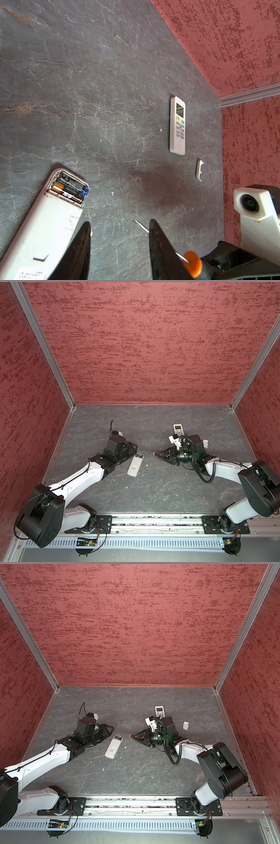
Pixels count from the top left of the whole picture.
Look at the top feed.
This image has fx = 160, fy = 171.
forward TCP travel left to the dark batteries @ column 70, row 188:
8 cm
the dark batteries @ column 70, row 188 left or right of hand:
left
